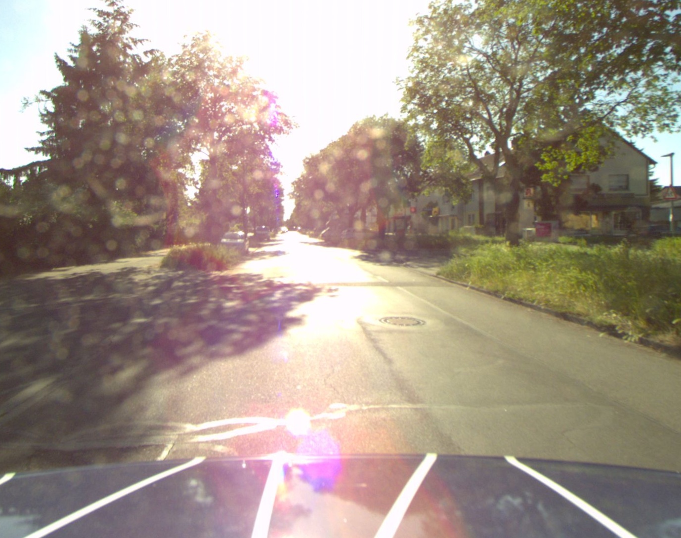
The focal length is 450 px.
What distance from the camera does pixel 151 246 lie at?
3021 cm

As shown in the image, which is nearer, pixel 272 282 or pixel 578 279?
pixel 578 279

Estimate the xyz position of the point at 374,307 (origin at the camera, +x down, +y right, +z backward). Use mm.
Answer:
(796, 635, -9991)

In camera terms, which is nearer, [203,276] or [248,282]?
[248,282]

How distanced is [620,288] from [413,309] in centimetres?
352

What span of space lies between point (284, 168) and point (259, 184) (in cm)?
302

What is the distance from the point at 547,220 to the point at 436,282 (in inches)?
1062

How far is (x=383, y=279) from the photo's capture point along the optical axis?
49.5 ft

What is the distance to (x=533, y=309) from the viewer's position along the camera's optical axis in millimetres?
9254

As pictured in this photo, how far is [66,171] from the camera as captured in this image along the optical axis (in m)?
23.7

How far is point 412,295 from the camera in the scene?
38.6 feet

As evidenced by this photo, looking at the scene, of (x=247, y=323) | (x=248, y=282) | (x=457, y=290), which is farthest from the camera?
(x=248, y=282)

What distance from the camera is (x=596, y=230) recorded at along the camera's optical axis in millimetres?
47503

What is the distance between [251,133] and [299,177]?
38482 millimetres

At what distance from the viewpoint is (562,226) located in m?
37.7

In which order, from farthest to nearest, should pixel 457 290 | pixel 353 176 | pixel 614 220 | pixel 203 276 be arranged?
pixel 614 220 → pixel 353 176 → pixel 203 276 → pixel 457 290

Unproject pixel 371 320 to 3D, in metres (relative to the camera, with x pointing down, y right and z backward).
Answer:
(0.91, 0.49, -8.50)

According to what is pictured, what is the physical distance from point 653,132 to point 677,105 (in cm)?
101

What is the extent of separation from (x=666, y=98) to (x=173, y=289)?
17153mm

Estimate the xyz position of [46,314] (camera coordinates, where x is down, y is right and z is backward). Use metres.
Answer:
(0.97, -6.13, -8.67)

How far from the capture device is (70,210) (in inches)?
691

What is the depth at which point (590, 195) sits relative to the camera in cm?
3716

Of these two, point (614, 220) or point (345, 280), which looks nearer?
point (345, 280)
